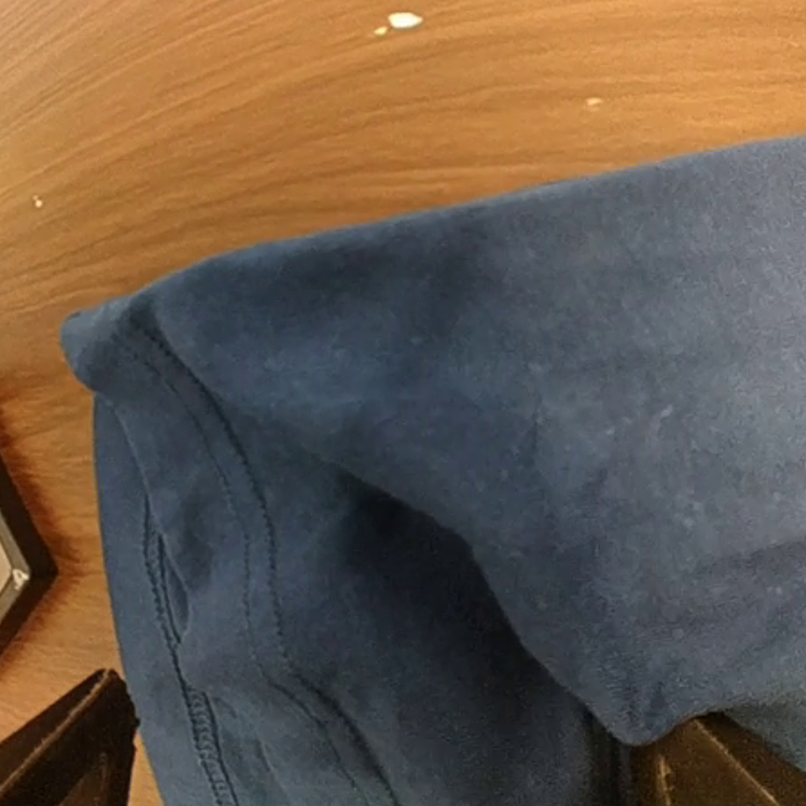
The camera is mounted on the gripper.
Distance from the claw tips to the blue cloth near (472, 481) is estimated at 43 millimeters.
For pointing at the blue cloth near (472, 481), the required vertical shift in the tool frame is up.
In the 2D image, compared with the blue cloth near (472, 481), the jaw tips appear lower.
